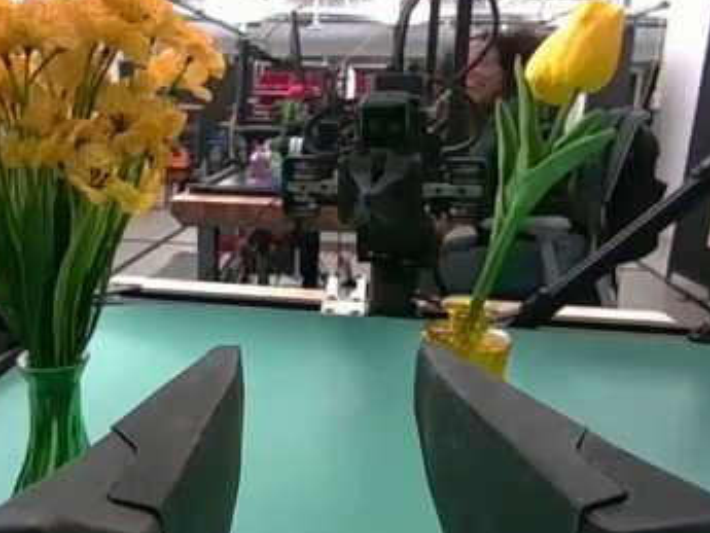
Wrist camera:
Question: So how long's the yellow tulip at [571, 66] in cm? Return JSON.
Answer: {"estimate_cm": 7.1}

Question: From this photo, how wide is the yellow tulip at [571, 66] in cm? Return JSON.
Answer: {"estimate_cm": 4.6}

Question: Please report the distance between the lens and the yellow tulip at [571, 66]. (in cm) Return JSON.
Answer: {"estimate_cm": 42.2}

